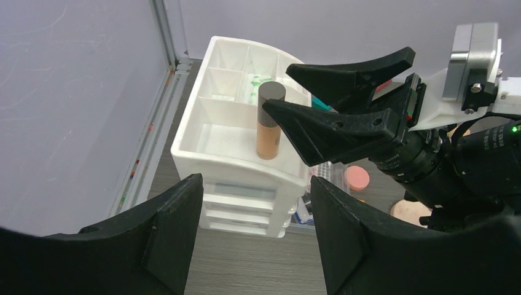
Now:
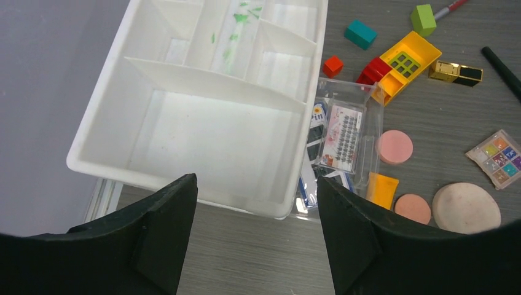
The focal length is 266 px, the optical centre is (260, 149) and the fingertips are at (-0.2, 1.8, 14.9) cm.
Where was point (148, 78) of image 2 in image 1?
[205, 112]
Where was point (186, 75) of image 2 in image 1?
[231, 111]
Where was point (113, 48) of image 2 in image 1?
[194, 90]
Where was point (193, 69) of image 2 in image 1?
[240, 104]
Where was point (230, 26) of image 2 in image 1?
[250, 88]
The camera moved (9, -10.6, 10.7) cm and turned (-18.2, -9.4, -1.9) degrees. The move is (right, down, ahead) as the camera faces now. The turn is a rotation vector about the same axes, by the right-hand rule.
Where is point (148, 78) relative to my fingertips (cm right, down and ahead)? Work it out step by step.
Match in image 1: (205, 112)
Lens distortion: small
Corrected for the turn = (205, 112) rotated by (18.2, 9.4, 1.9) degrees = (249, 19)
Disparity in x = 249 - 148 = 101 px
Pixels from centre = 249 - 260 = -11 px
Depth = (focal length * move right - pixels from centre * move ahead) / disparity = (266 * 9 - (-11) * 10.7) / 101 = (2394 - (-117.7)) / 101 = 2511.7 / 101 = 24.9 cm
Right of the camera = (x - centre x) * depth / focal length = (148 - 260) * 24.9 / 266 = -10.5 cm
Down from the camera = (y - centre y) * depth / focal length = (78 - 149) * 24.9 / 266 = -6.6 cm
Offset = (right, down, depth) - fingertips = (-10.5, -6.6, 24.9) - (-0.2, 1.8, 14.9) = (-10.3, -8.4, 10.0) cm
Between the fingers? no
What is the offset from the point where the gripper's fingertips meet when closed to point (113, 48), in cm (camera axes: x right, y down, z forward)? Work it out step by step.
Match in image 1: (194, 90)
Lens distortion: small
Corrected for the turn = (194, 90) rotated by (18.2, 9.4, 1.9) degrees = (237, -8)
Disparity in x = 237 - 113 = 124 px
Pixels from centre = 237 - 260 = -23 px
Depth = (focal length * move right - pixels from centre * move ahead) / disparity = (266 * 9 - (-23) * 10.7) / 124 = (2394 - (-246.1)) / 124 = 2640.1 / 124 = 21.3 cm
Right of the camera ≈ -11.9 cm
Down from the camera ≈ -8.2 cm
Offset = (right, down, depth) - fingertips = (-11.9, -8.2, 21.3) - (-0.2, 1.8, 14.9) = (-11.7, -10.0, 6.4) cm
Between the fingers? no
